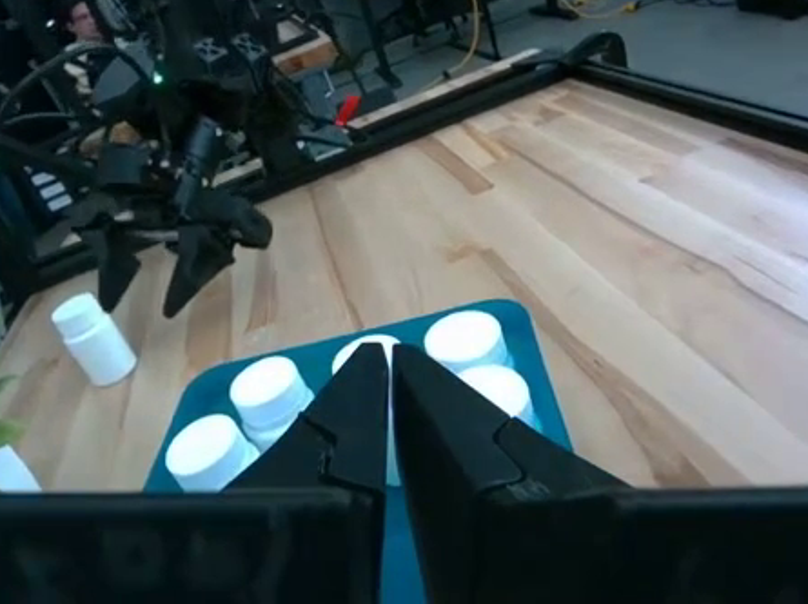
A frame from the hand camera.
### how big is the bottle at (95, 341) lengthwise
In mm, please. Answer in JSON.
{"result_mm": 76}

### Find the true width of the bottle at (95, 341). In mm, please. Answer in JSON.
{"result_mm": 40}

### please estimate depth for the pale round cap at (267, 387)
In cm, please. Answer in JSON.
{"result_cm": 28.9}

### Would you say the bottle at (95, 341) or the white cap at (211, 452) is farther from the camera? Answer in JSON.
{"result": "bottle"}

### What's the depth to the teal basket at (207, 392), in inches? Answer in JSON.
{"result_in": 12.7}

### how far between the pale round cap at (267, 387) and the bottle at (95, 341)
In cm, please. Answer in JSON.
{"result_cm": 24.1}

